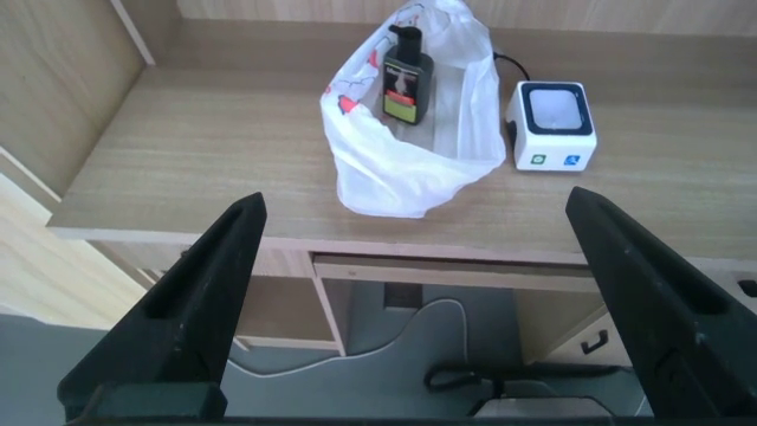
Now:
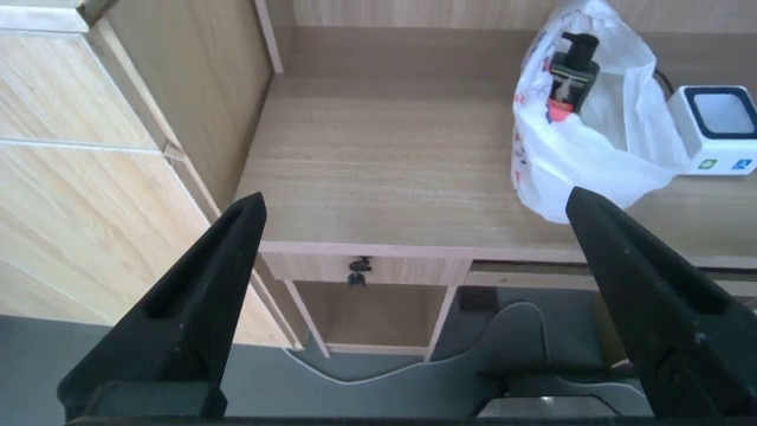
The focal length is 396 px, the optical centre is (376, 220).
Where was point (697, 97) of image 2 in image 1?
[533, 93]
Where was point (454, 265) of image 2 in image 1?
[294, 257]
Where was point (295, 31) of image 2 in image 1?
[177, 23]
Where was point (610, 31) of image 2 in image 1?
[464, 26]
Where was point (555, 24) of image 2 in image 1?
[391, 17]
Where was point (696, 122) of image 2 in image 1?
[525, 117]
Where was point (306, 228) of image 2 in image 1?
[130, 217]
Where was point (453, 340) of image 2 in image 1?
[373, 335]
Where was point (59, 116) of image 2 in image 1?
out of view
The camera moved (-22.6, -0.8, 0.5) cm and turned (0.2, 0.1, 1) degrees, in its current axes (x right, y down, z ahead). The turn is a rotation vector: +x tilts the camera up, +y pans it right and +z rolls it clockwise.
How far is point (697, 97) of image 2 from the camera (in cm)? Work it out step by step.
Same point in image 1: (533, 93)
Lens distortion: small
With the camera's turn undone = (533, 93) rotated by (-0.2, -0.1, -1) degrees = (530, 92)
Parallax in x = 530 - 697 = -167 px
Pixels from centre = 530 - 376 = 154 px
Depth = (focal length * move right - pixels from centre * move ahead) / parallax = (396 * (-22.6) - 154 * 0.5) / (-167) = (-8949.6 - 77) / (-167) = -9026.6 / (-167) = 54.1 cm
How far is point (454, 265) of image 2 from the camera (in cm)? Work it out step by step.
Same point in image 1: (294, 257)
Lens distortion: small
With the camera's turn undone = (294, 257) rotated by (-0.2, -0.1, -1) degrees = (294, 260)
Parallax in x = 294 - 454 = -160 px
Pixels from centre = 294 - 376 = -82 px
Depth = (focal length * move right - pixels from centre * move ahead) / parallax = (396 * (-22.6) - (-82) * 0.5) / (-160) = (-8949.6 - (-41)) / (-160) = -8908.6 / (-160) = 55.7 cm
